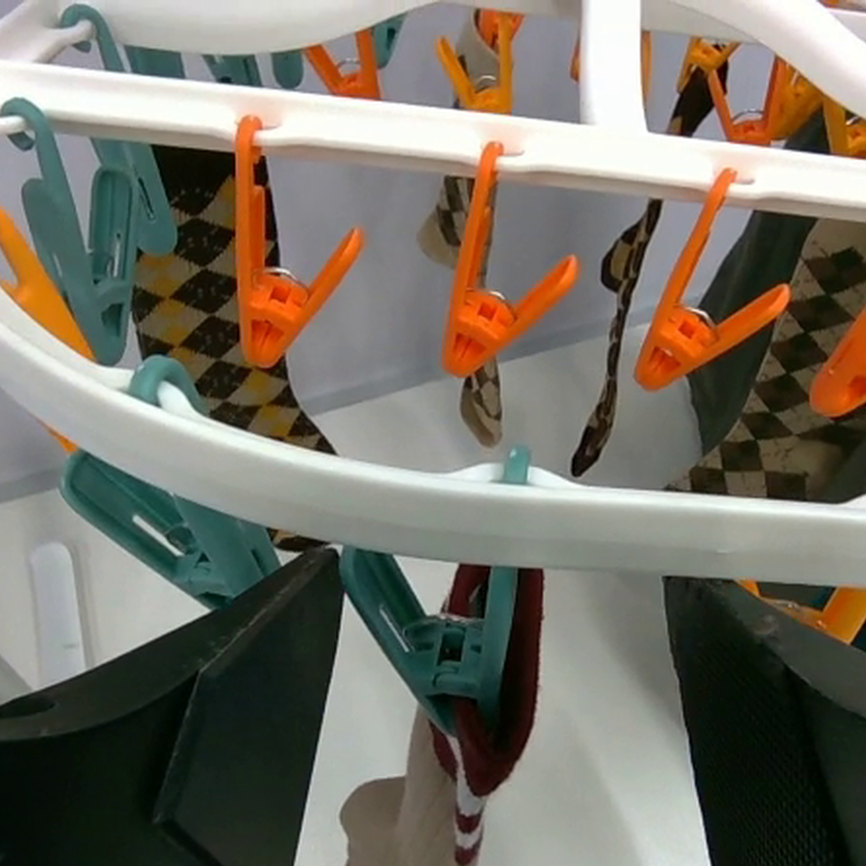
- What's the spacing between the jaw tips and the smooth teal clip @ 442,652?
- 1.9 cm
